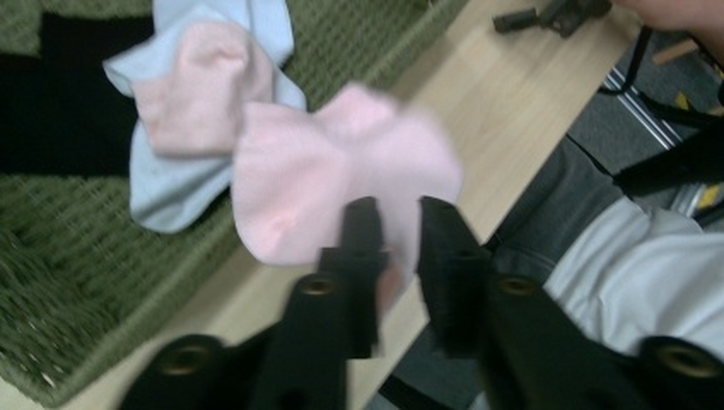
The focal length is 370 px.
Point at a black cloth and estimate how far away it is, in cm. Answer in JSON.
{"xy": [69, 117], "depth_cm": 25.6}
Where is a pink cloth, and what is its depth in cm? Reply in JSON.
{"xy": [190, 101], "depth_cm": 25.3}
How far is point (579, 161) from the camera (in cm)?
47.9
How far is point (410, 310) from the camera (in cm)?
32.8
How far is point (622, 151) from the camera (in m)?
1.245
